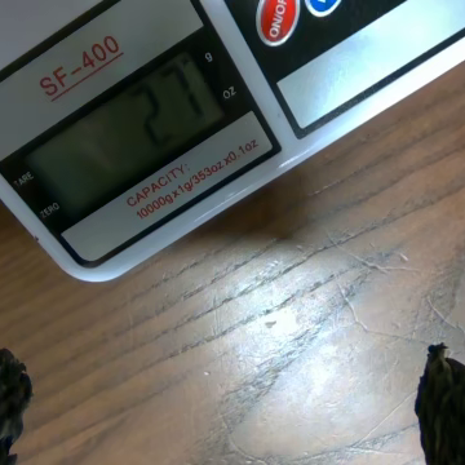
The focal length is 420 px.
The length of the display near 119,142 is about 5.2cm.
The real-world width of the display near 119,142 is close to 2.2cm.
